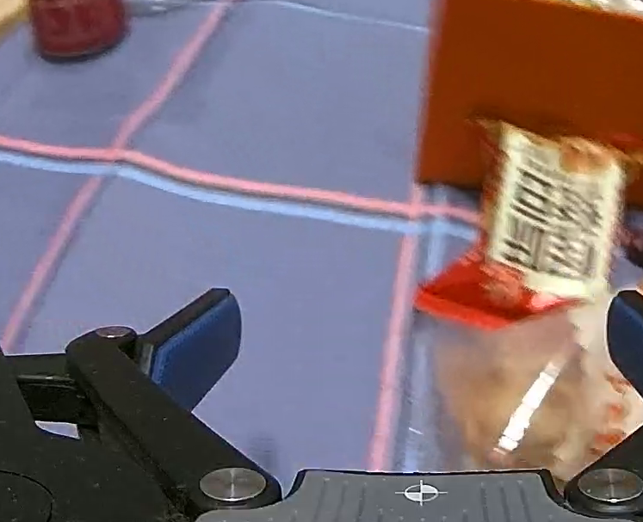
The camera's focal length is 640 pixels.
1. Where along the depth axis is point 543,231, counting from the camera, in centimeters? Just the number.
23
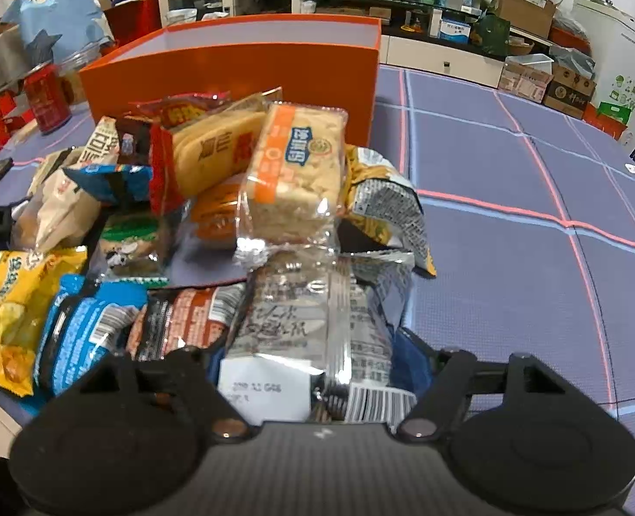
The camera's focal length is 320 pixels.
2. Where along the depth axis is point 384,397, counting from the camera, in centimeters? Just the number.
9
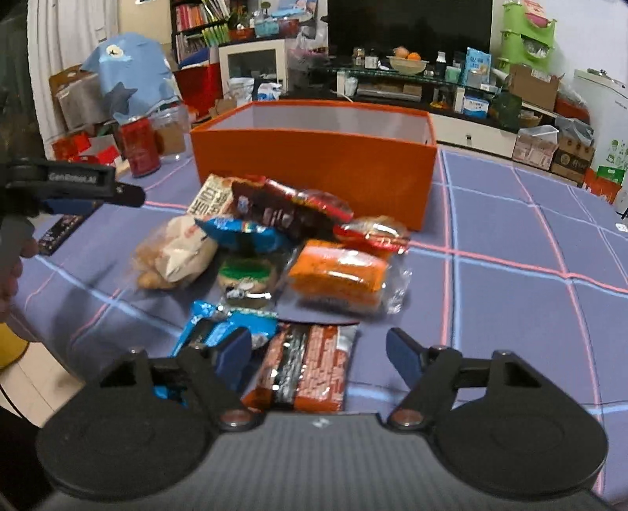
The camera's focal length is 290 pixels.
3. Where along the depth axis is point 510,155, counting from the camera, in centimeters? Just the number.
131
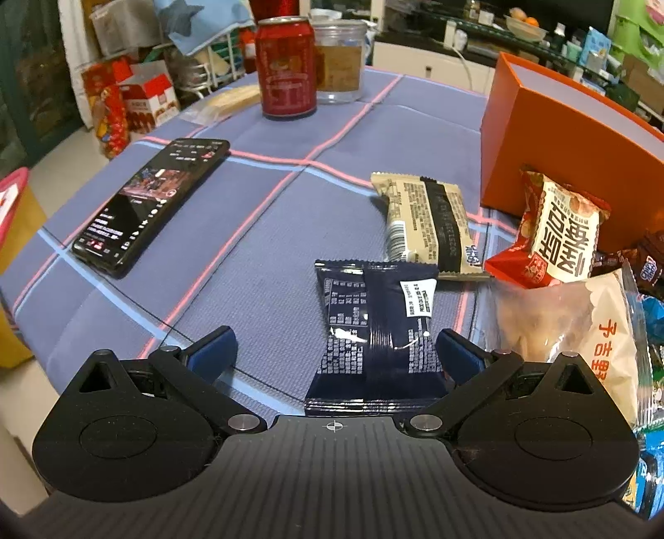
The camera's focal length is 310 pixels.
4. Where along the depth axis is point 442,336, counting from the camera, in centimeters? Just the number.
13
